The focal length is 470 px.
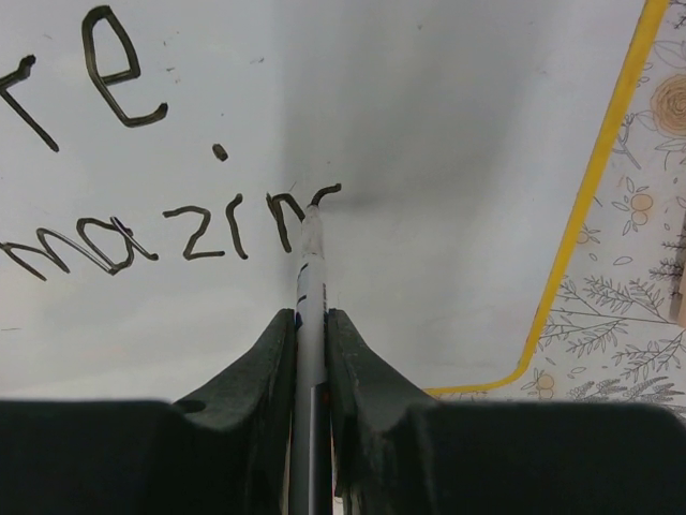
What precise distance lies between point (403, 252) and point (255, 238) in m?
0.063

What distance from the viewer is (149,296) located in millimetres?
215

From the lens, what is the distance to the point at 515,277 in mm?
217

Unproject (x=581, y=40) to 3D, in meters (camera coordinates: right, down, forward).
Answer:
(0.068, -0.062, 0.137)

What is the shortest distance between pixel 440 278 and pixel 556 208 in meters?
0.057

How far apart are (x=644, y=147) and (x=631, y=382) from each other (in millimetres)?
151

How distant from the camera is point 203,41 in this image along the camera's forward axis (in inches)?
5.15

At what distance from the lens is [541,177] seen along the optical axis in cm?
17.4

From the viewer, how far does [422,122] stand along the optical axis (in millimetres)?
154

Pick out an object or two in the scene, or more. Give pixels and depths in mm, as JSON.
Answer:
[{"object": "grey marker", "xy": [310, 279], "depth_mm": 149}]

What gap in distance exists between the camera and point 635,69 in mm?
143

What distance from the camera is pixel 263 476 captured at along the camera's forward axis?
0.059 meters

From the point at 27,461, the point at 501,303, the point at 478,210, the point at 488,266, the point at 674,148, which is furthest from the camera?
the point at 674,148

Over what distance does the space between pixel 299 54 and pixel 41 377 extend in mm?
255

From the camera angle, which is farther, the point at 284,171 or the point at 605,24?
the point at 284,171

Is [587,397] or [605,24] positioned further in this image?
[587,397]

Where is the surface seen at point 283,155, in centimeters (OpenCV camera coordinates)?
(-2.1, -3.5, 16.0)

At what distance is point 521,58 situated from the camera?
140 mm
